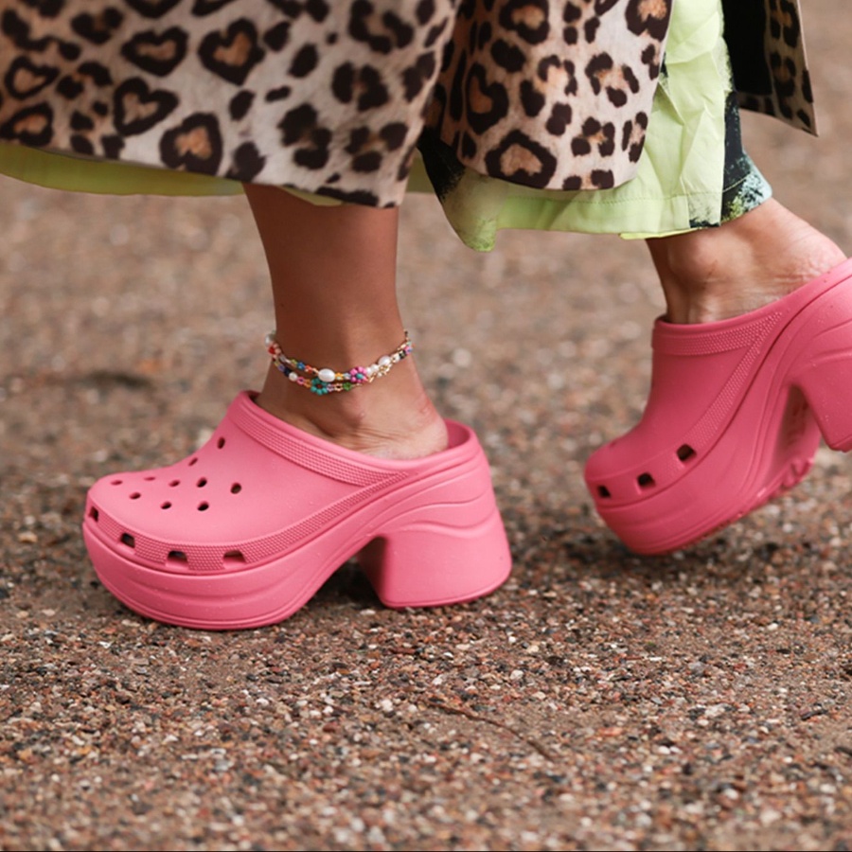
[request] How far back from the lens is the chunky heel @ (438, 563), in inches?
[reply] Approximately 44.8 in.
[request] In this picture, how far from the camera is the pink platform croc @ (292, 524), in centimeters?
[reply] Approximately 110.3 cm.
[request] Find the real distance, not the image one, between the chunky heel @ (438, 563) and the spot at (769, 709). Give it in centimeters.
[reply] Approximately 22.0 cm.
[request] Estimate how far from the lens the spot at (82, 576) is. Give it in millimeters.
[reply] Approximately 1189 mm.
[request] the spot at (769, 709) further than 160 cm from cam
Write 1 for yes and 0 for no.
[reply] 0
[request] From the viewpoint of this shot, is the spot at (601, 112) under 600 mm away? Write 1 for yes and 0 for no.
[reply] 0
